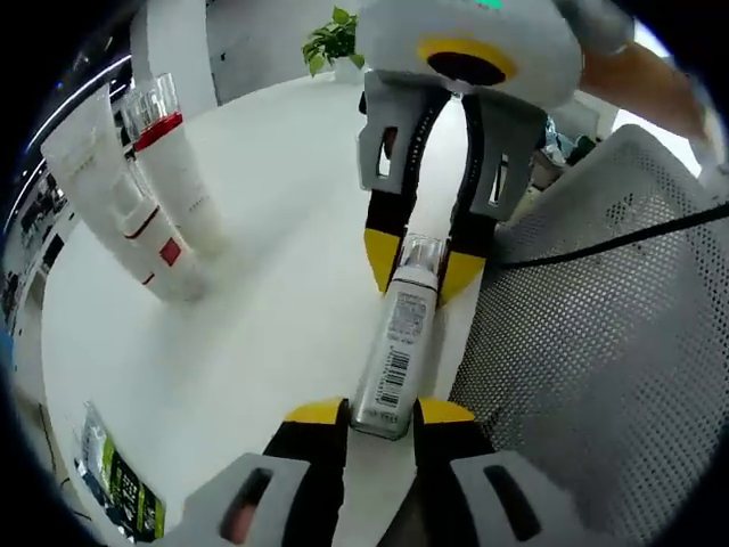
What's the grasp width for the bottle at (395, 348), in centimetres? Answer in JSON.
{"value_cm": 2.7}

